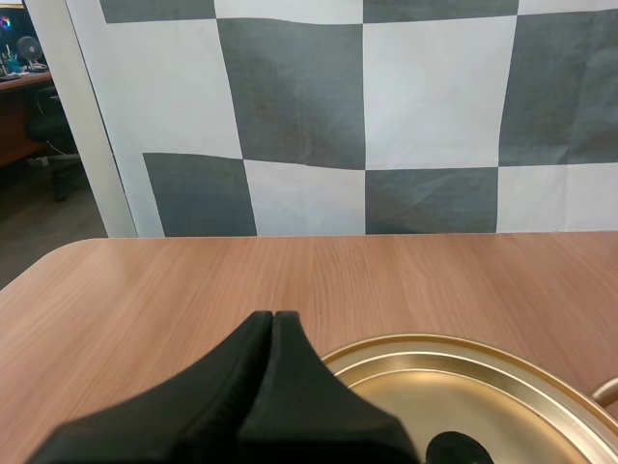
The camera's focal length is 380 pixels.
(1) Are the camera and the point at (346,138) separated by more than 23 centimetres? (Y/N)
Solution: Y
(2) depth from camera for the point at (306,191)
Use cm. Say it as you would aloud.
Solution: forty-seven centimetres
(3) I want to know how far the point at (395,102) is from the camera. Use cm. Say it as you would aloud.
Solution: forty-two centimetres
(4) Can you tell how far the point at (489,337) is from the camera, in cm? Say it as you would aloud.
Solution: thirty centimetres
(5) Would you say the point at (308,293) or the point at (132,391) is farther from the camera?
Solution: the point at (308,293)
